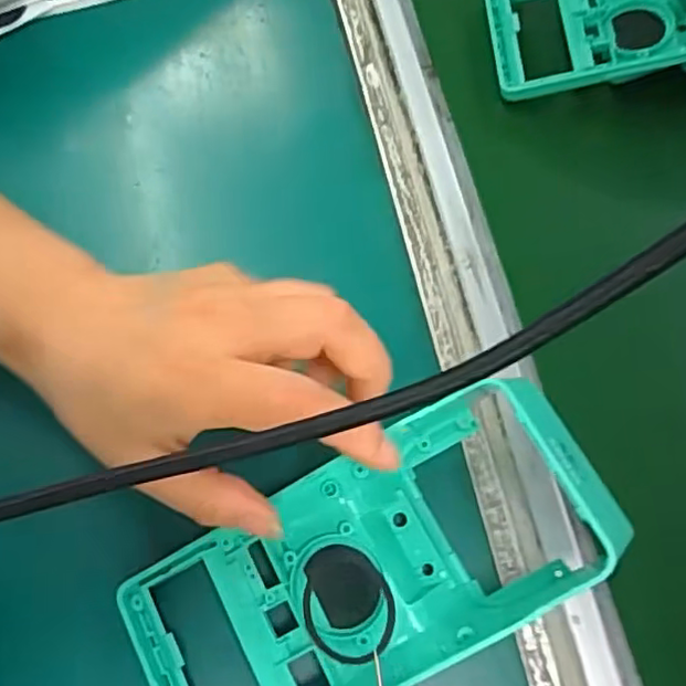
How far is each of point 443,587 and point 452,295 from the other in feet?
0.449

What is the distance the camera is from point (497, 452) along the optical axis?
1.006ft

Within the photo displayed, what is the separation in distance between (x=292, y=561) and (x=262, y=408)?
7.9 centimetres

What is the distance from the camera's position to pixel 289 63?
1.373ft

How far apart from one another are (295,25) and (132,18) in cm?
9.7

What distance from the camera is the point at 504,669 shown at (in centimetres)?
27.3

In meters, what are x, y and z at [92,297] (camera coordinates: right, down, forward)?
(-0.093, -0.016, 0.245)

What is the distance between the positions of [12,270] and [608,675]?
28.3cm

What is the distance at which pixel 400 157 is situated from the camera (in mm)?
365

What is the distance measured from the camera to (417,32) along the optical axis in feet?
1.344

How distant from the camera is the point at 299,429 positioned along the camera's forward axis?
157 millimetres

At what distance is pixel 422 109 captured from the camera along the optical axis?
0.378m

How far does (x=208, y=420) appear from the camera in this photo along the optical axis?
22.3cm

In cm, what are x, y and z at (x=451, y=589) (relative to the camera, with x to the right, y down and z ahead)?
(4.2, 9.8, 27.2)

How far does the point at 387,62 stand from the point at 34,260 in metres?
0.233

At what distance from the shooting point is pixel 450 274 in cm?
34.0

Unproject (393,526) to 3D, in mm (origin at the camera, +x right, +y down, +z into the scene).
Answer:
(20, 76, 280)
